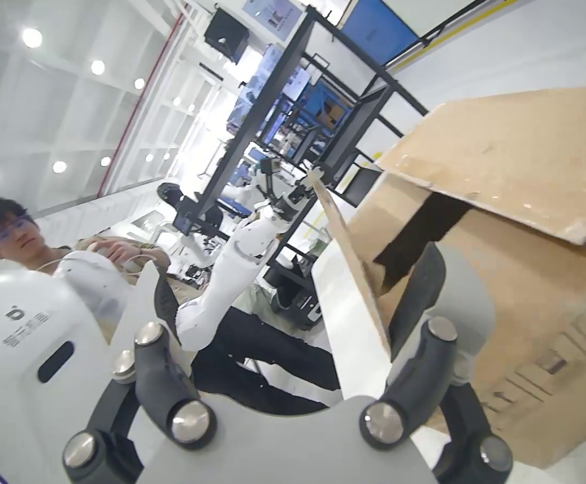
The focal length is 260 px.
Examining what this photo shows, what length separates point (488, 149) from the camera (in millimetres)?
208

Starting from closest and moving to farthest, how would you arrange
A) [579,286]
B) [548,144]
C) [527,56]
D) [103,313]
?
1. [579,286]
2. [548,144]
3. [103,313]
4. [527,56]

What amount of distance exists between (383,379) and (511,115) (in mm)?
395

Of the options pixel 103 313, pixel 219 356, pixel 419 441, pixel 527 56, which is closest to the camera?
pixel 419 441

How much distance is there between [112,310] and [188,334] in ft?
0.634

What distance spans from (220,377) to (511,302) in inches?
39.37

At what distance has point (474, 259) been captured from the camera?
7.04 inches

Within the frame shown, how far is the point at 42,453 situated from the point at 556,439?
1.682ft

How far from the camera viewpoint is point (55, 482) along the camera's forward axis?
28.4 cm

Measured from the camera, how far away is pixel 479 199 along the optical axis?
0.185 meters

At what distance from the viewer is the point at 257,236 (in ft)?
2.108

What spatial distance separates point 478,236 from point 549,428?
0.145 m

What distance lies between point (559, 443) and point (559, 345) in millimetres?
129

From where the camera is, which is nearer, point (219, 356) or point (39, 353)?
point (39, 353)

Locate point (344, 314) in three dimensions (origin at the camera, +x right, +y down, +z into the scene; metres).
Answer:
(0.122, 0.176, 0.608)

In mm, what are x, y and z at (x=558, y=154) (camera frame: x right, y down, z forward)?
(176, -57, 152)

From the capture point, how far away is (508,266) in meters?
0.153

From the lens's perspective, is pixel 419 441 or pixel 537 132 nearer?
pixel 537 132

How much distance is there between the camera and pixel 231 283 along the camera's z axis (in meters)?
0.658

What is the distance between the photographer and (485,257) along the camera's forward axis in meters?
0.171

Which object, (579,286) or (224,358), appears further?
(224,358)

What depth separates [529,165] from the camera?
16.6 centimetres

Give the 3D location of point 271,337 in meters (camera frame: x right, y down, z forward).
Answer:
(-0.084, 0.389, 1.046)
